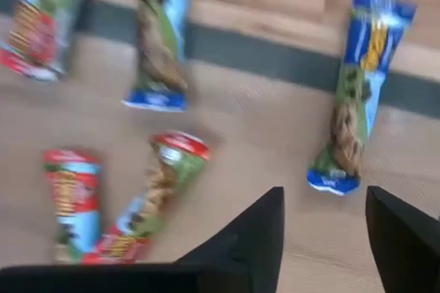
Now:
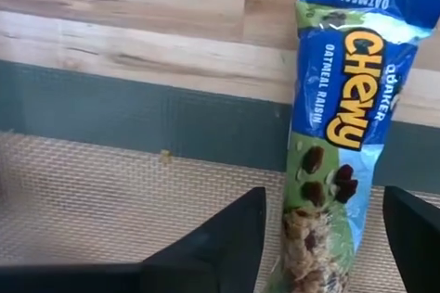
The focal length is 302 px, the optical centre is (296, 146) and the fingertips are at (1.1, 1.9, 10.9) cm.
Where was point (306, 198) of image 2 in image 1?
[347, 95]
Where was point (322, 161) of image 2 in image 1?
[357, 77]
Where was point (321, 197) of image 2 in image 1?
[355, 95]
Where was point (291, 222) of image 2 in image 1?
[341, 109]
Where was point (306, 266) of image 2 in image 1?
[343, 133]
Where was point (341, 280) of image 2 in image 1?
[359, 149]
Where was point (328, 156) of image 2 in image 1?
[359, 75]
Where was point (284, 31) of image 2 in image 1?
[341, 19]
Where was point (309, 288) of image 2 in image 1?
[343, 149]
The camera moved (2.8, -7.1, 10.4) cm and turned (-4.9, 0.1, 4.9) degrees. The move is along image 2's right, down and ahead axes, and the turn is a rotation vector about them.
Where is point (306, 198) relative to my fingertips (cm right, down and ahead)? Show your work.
Match in image 1: (347, 95)
Lens distortion: small
With the camera's turn undone = (347, 95) rotated by (4.9, -0.1, -4.9) degrees = (342, 64)
Shift in y = 64 - 198 = -134 px
Pixels from centre = 64 - 146 = -82 px
Depth = (focal length * move down - pixels from centre * move ahead) / shift = (302 * (-7.1) - (-82) * 10.4) / (-134) = (-2144.2 - (-852.8)) / (-134) = -1291.4 / (-134) = 9.6 cm
Right of the camera = (x - centre x) * depth / focal length = (306 - 296) * 9.6 / 302 = 0.3 cm
Down from the camera = (y - centre y) * depth / focal length = (198 - 146) * 9.6 / 302 = 1.7 cm
Offset = (right, down, depth) - fingertips = (0.3, 1.7, 9.6) - (1.1, 1.9, 10.9) = (-0.8, -0.2, -1.3) cm
Between the fingers? yes
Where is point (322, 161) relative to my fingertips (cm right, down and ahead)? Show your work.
Match in image 1: (357, 77)
Lens distortion: small
With the camera's turn undone = (357, 77) rotated by (4.9, -0.1, -4.9) degrees = (351, 44)
Shift in y = 44 - 161 = -117 px
Pixels from centre = 44 - 146 = -102 px
Depth = (focal length * move down - pixels from centre * move ahead) / shift = (302 * (-7.1) - (-102) * 10.4) / (-117) = (-2144.2 - (-1060.8)) / (-117) = -1083.4 / (-117) = 9.3 cm
Right of the camera = (x - centre x) * depth / focal length = (322 - 296) * 9.3 / 302 = 0.8 cm
Down from the camera = (y - centre y) * depth / focal length = (161 - 146) * 9.3 / 302 = 0.5 cm
Offset = (right, down, depth) - fingertips = (0.8, 0.5, 9.3) - (1.1, 1.9, 10.9) = (-0.3, -1.4, -1.6) cm
Between the fingers? no
